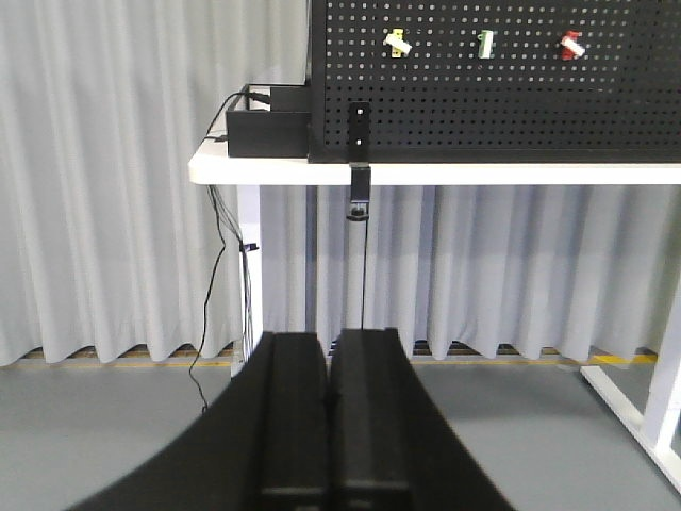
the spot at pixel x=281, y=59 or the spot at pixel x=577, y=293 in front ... The spot at pixel x=281, y=59.
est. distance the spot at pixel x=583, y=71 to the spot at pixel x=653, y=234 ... 1.11 m.
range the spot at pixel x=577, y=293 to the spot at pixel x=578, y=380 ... 0.29 m.
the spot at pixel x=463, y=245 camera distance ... 1.66 m.
